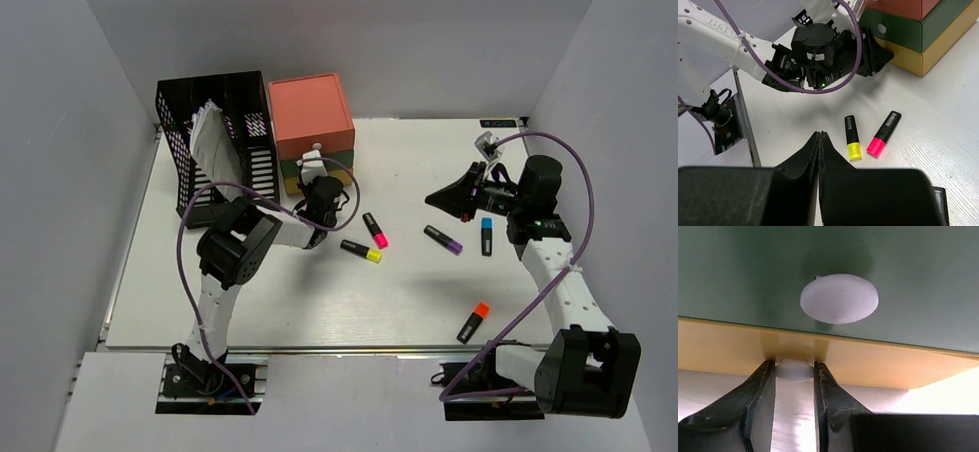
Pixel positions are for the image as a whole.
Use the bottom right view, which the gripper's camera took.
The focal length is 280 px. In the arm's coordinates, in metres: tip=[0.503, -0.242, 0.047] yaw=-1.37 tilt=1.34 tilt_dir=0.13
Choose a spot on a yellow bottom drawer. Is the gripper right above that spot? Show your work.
Yellow bottom drawer: pixel (689, 342)
Spot straight below the gripper: (795, 369)
Offset right in the picture ≈ -0.052 m
Offset up in the picture ≈ 0.004 m
Picture right, in the arm's axes = (cos(yaw), sin(yaw)) = (cos(-1.37), sin(-1.37)) = (0.199, -0.980)
Picture up, in the arm's axes = (-sin(yaw), cos(yaw)) = (0.980, 0.199)
Move = offset right · picture right + offset up · picture up = -0.052 · (0.199, -0.980) + 0.004 · (0.980, 0.199) = (-0.006, 0.052) m
Target = tip + move = (0.503, -0.242) + (-0.006, 0.052) = (0.497, -0.190) m
Length of the move = √((-0.006)² + 0.052²) = 0.052 m
Lined up (within 0.02 m)? 0.052 ≥ 0.02, so no
